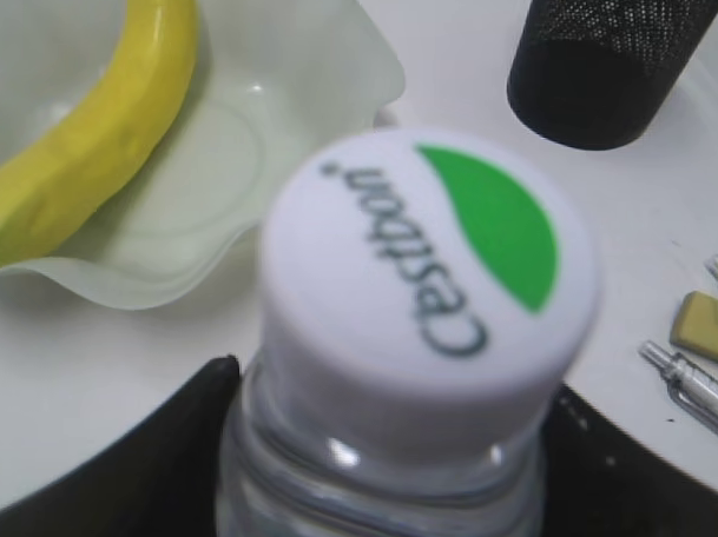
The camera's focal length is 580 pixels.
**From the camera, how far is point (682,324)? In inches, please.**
~9.1 inches.

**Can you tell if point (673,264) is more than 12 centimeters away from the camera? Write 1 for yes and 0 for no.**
1

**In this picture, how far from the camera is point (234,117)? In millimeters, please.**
~288 millimeters.

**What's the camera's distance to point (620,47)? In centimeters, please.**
~24.1 centimeters.

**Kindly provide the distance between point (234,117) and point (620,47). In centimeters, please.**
~17.9 centimeters.

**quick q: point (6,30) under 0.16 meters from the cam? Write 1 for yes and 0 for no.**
0

